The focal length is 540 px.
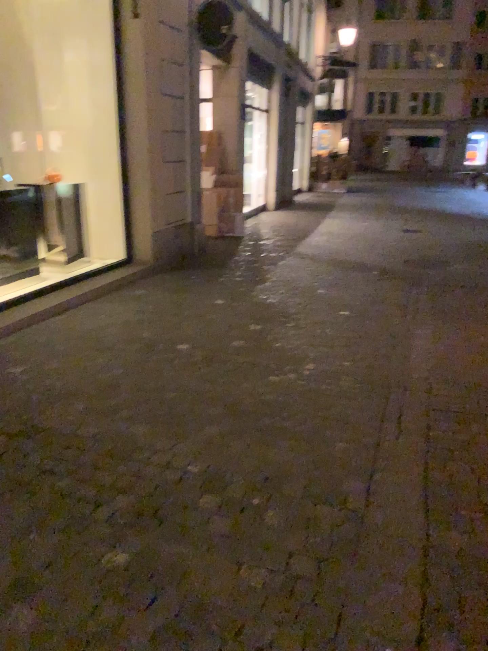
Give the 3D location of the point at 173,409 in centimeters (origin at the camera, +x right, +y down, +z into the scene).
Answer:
(-39, 51, 302)

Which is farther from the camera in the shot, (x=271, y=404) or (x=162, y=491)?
(x=271, y=404)

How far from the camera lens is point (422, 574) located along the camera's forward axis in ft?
6.20

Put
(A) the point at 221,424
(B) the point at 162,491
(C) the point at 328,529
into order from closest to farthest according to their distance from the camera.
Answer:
(C) the point at 328,529 → (B) the point at 162,491 → (A) the point at 221,424

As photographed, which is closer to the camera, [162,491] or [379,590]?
[379,590]

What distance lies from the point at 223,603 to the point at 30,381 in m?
2.03

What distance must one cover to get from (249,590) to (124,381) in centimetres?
179

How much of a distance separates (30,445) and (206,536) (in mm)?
1062

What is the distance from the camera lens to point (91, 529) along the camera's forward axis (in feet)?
6.72

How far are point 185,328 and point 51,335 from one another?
102 cm

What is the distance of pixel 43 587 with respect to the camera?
1.77m

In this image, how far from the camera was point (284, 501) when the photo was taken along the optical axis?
227 centimetres

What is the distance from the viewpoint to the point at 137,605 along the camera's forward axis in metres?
1.72

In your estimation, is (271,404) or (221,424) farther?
(271,404)

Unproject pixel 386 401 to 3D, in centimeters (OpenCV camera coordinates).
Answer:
(86, 50, 322)

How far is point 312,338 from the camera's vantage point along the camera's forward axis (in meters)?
4.22

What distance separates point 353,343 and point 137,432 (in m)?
2.01

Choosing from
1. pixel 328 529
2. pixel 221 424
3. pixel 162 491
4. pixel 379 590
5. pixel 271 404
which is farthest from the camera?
pixel 271 404

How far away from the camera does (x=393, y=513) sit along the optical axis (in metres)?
2.21

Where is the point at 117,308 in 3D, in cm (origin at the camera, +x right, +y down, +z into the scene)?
(-112, -9, 477)

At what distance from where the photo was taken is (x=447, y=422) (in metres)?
2.98

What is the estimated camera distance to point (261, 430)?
2846 mm

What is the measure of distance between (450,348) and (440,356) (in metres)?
0.22
